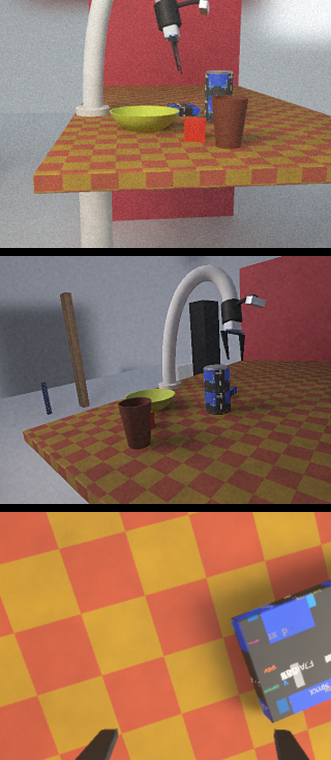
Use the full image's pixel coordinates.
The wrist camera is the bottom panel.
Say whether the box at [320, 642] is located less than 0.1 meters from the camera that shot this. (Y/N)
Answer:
N
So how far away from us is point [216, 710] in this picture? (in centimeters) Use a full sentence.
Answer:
The distance between the lens and point [216, 710] is 28.7 centimeters.
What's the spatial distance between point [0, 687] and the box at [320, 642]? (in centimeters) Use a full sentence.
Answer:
Point [0, 687] and the box at [320, 642] are 19.5 centimeters apart.
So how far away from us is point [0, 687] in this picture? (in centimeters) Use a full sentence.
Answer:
Point [0, 687] is at a depth of 27.6 centimeters.
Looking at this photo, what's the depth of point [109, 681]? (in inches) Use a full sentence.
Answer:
In this image, the depth of point [109, 681] is roughly 11.0 inches.
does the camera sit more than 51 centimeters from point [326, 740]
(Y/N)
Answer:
N
